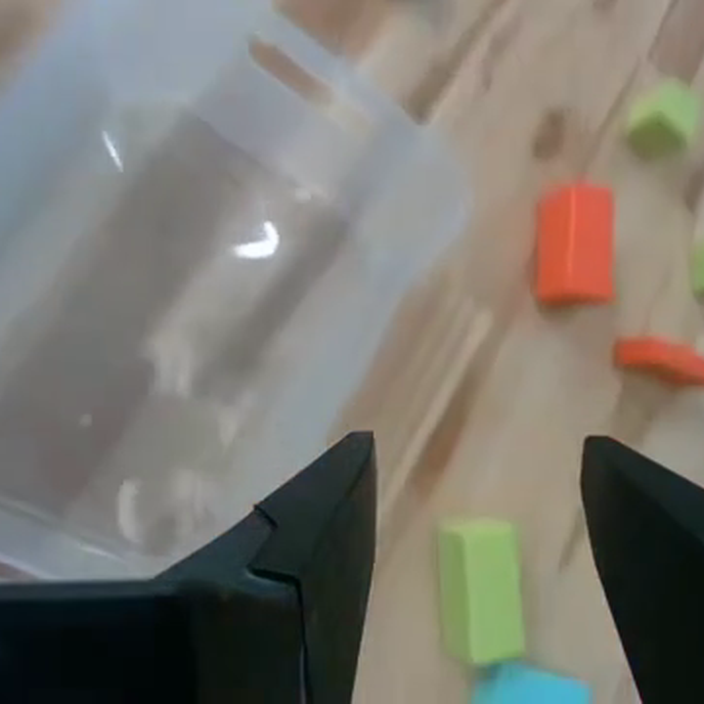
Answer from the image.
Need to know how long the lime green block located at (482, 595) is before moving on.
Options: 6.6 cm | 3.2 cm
6.6 cm
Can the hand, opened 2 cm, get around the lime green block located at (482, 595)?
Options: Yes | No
No
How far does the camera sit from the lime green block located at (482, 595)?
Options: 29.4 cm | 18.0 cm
29.4 cm
